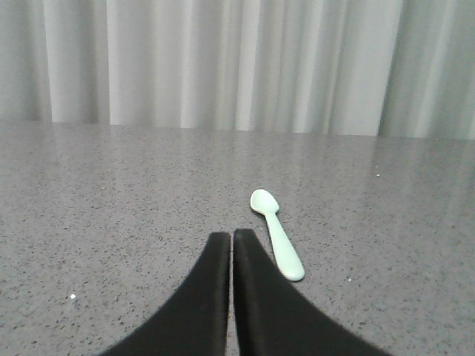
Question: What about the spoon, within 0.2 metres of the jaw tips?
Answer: Nope

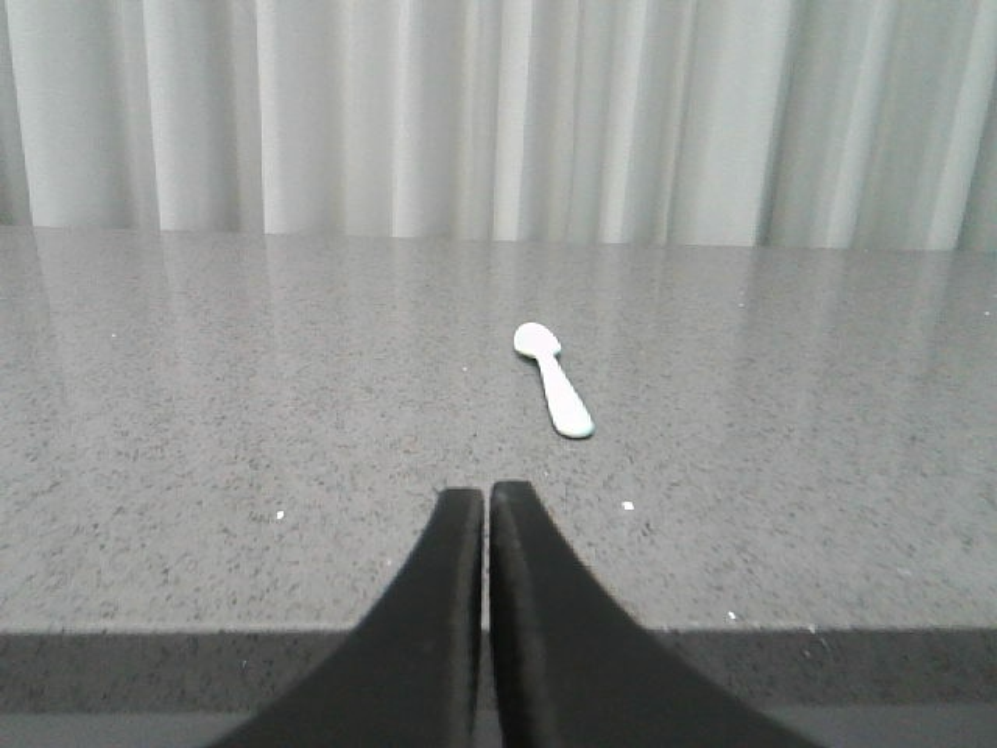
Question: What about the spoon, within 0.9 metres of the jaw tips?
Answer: Yep

